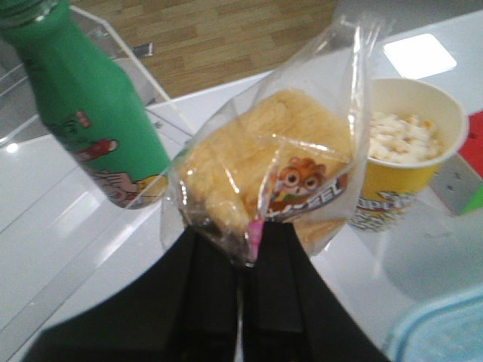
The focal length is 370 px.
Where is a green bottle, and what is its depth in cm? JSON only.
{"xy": [89, 105], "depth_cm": 23.6}
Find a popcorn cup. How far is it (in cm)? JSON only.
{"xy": [391, 186], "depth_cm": 37.4}
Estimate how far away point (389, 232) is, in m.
0.483
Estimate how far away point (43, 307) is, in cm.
49.8
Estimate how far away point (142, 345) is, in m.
0.061
